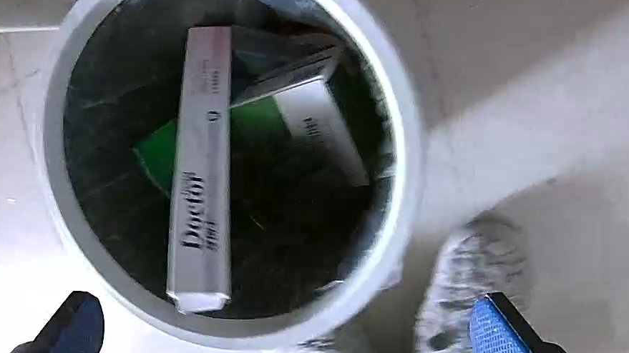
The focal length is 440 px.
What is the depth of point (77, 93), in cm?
28.8
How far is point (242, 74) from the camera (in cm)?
36.1
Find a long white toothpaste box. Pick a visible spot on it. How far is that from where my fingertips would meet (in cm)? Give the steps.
Where the fingertips would meet: pixel (291, 290), depth: about 12.9 cm
Long white toothpaste box: pixel (200, 198), depth: about 28.2 cm
Ahead = object depth - fingertip depth = 28.2 - 12.9 = 15.3 cm
Right of the fingertips: about -5.7 cm
Down from the fingertips: about -1.7 cm
Straight-line distance = sqrt(ahead^2 + right^2 + down^2) = sqrt(15.3^2 + (-5.7)^2 + (-1.7)^2) = 16.4 cm
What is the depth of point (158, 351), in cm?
63.1
